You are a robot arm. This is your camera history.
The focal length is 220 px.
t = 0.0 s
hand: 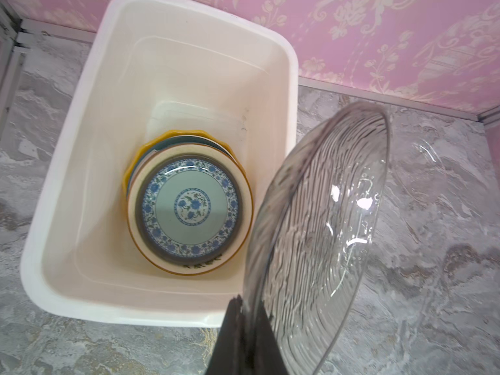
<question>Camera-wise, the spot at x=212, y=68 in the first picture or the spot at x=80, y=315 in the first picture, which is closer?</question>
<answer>spot at x=80, y=315 in the first picture</answer>
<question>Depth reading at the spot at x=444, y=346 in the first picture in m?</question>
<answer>0.460</answer>
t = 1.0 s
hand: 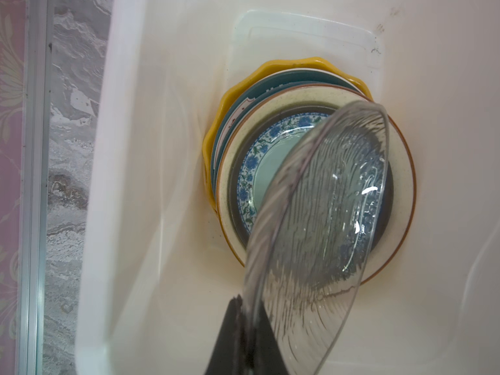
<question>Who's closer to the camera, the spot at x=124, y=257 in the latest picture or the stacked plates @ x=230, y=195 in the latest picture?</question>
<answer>spot at x=124, y=257 in the latest picture</answer>
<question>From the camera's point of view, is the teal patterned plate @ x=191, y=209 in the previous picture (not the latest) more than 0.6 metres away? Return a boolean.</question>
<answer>False</answer>
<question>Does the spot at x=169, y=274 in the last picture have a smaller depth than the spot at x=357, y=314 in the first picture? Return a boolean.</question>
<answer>True</answer>
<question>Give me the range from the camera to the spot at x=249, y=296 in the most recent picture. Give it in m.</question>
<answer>0.085</answer>
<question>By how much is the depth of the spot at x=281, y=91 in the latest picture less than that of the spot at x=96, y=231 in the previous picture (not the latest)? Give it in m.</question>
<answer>0.075</answer>
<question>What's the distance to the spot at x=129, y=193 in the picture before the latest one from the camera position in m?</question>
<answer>0.300</answer>
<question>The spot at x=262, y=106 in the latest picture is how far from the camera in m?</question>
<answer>0.187</answer>
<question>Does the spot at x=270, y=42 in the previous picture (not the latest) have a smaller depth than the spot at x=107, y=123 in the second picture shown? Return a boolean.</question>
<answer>False</answer>
